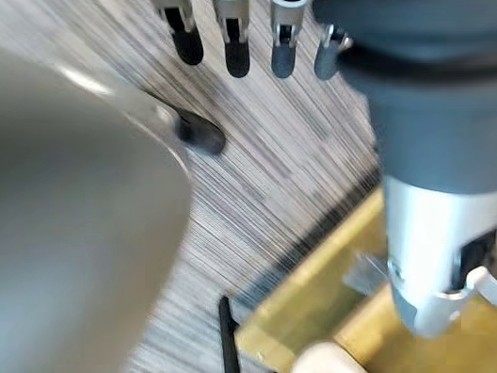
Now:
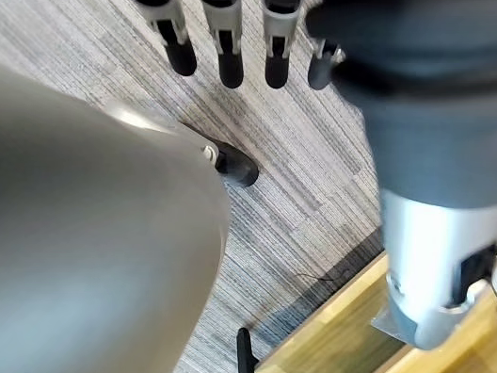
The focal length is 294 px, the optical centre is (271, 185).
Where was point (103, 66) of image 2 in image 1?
[49, 28]
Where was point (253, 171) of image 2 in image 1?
[221, 140]
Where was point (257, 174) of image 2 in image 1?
[224, 142]
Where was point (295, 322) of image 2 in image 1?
[271, 286]
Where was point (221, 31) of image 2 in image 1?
moved
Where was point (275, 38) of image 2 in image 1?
moved
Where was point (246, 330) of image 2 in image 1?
[226, 297]
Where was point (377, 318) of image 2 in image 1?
[347, 275]
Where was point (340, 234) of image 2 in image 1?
[311, 200]
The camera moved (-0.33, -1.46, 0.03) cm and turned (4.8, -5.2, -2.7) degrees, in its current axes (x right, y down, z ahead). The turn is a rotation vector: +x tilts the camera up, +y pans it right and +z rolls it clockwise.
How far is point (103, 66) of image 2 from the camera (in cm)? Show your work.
In image 1: (49, 28)
Lens distortion: small
With the camera's turn undone = (49, 28) rotated by (-4.8, 5.2, 2.7) degrees = (102, 58)
Parallax in y = 58 − 66 = -8 px, too small to triangulate
Estimated depth ≈ 54.4 cm
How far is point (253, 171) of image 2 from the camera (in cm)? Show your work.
In image 1: (221, 140)
Lens distortion: small
With the camera's turn undone = (221, 140) rotated by (-4.8, 5.2, 2.7) degrees = (250, 164)
Parallax in y = 164 − 171 = -7 px, too small to triangulate
Estimated depth ≈ 60.9 cm
